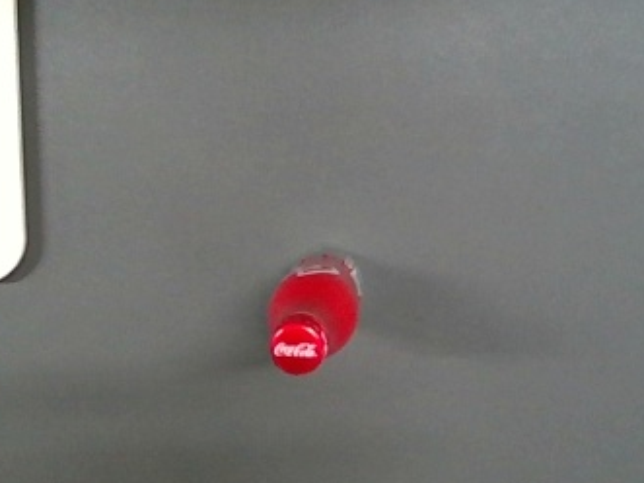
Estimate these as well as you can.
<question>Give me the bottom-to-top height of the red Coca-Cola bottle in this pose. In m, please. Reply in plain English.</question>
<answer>It's 0.182 metres tall.</answer>
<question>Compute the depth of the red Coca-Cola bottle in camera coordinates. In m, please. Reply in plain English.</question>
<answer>Around 0.389 metres.</answer>
